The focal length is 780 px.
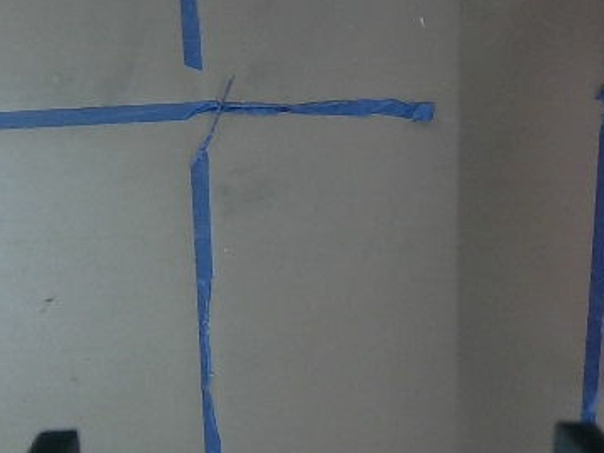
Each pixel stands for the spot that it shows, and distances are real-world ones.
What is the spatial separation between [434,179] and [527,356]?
5.08 inches

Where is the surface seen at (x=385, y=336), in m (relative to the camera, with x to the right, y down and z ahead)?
(0.050, 0.066, 0.480)

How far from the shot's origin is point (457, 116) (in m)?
0.445

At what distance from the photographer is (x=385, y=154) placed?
447 millimetres

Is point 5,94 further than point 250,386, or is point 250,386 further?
point 250,386

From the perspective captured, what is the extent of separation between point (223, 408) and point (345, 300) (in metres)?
0.101

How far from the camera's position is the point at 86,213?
1.443 ft

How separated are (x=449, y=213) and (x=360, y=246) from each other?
0.181 ft

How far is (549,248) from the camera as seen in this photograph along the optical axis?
1.556 ft

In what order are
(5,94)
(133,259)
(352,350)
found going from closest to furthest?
(5,94), (133,259), (352,350)

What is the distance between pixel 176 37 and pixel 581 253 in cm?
27.0

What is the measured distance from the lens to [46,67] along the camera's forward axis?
0.414 m

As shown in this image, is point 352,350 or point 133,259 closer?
point 133,259

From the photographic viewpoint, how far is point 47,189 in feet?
1.423

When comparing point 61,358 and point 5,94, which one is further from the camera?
point 61,358

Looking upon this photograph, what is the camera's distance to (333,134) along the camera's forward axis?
0.441 m

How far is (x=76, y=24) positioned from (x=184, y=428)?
25.1 centimetres

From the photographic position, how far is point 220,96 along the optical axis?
428 millimetres

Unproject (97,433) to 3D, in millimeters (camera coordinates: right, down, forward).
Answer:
(-125, 127, 480)

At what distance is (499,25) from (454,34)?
0.026m

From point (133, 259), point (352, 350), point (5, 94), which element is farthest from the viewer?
point (352, 350)

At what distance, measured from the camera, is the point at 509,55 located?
1.438 feet

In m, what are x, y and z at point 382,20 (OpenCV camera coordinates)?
(0.044, -0.114, 0.425)
